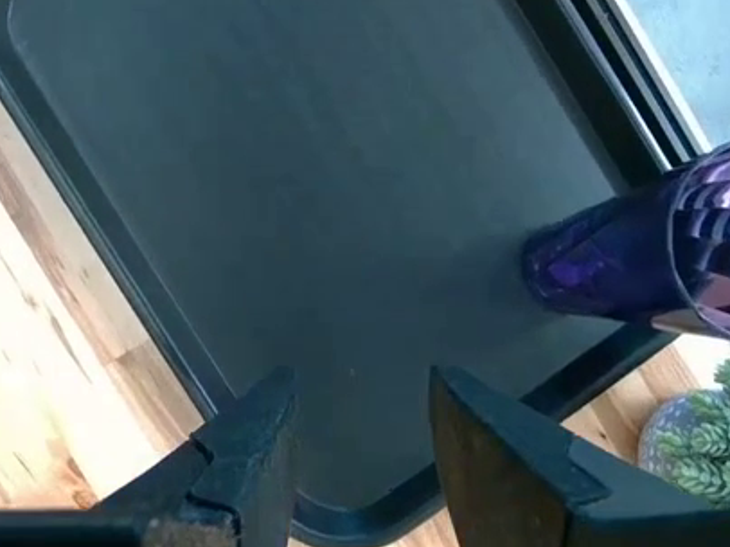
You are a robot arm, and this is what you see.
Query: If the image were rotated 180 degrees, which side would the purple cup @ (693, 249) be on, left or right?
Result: left
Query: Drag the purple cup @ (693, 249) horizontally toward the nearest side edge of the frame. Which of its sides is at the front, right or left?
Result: right
